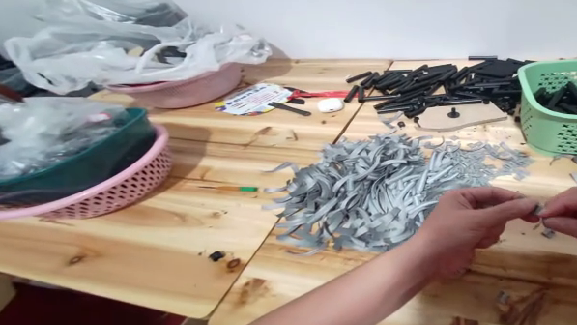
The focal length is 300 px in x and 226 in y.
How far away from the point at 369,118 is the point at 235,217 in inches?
12.27

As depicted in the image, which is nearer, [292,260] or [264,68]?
[292,260]

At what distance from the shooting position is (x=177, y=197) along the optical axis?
571mm

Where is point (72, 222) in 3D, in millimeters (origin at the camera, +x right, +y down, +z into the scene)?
(-299, 114, 619)

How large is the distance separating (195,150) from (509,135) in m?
0.575

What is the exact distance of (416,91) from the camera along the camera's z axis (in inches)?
22.88

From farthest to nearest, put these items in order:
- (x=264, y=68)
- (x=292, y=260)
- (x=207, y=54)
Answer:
(x=264, y=68) → (x=207, y=54) → (x=292, y=260)

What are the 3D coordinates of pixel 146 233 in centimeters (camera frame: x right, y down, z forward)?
(-17.9, 12.5, 53.3)

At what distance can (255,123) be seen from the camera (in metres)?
0.679

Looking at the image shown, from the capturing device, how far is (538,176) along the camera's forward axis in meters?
0.337

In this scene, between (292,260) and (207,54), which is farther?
(207,54)

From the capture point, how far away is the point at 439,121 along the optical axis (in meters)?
0.482

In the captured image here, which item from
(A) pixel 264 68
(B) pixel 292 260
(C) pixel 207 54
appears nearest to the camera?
(B) pixel 292 260

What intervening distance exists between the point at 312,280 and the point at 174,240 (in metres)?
0.213

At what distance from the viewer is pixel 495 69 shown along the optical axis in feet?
1.813

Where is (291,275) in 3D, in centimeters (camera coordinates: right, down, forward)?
(0.9, 17.2, 38.9)

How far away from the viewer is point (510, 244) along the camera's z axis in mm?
295

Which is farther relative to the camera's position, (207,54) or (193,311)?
(207,54)

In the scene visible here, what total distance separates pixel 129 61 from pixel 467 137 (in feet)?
2.259

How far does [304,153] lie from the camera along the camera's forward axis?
544mm

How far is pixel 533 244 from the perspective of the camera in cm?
28.1

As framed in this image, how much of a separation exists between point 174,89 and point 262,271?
0.549 metres

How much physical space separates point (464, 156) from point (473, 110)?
146 millimetres
